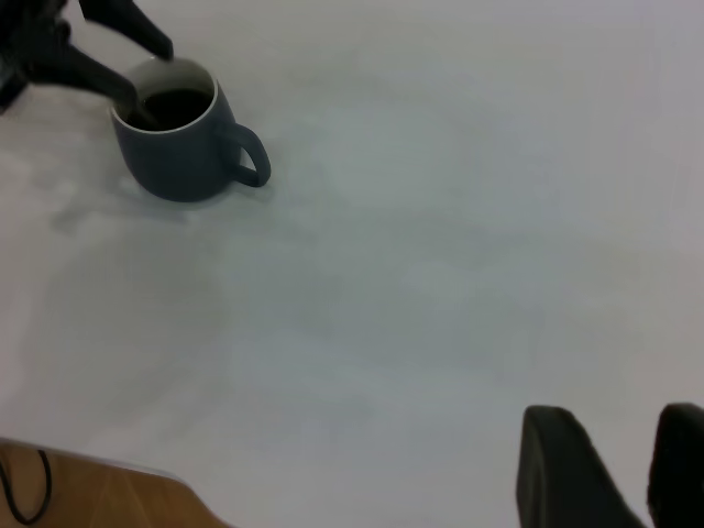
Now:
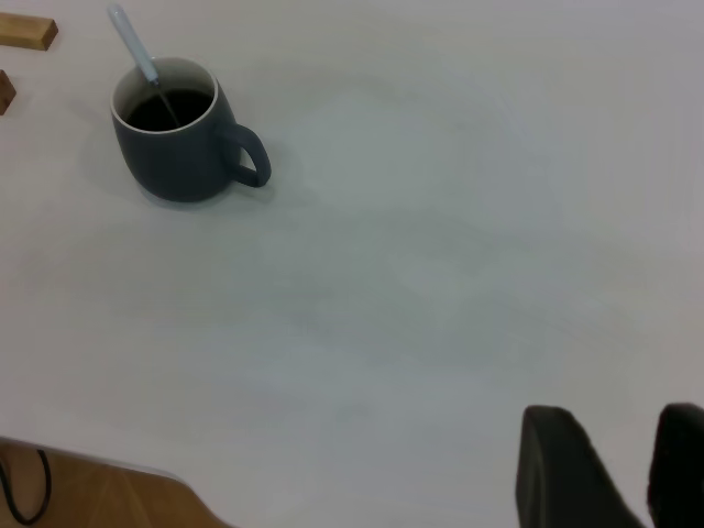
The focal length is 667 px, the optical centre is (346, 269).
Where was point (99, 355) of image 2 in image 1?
[99, 356]
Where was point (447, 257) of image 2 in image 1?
[447, 257]
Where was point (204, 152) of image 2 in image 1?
[203, 152]
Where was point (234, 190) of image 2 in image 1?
[235, 190]
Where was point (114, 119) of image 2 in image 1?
[114, 119]
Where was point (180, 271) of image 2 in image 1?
[180, 271]
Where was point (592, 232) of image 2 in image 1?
[592, 231]
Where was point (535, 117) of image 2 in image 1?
[535, 116]
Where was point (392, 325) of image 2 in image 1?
[392, 324]
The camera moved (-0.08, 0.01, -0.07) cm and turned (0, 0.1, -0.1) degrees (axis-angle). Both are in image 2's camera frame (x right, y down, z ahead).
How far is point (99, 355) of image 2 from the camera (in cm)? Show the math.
Same point in image 1: (99, 356)
Lens distortion: small
Without the rotation = (99, 356) rotated by (0, -0.1, 0.1) degrees = (98, 356)
Disparity in x = 98 - 99 = -1 px, too small to triangulate
Depth ≈ 50.0 cm
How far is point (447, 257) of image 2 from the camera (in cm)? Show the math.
Same point in image 1: (447, 257)
Lens distortion: small
Without the rotation = (447, 257) rotated by (0, -0.1, 0.1) degrees = (446, 257)
Disparity in x = 446 - 447 = -1 px, too small to triangulate
Depth ≈ 54.8 cm
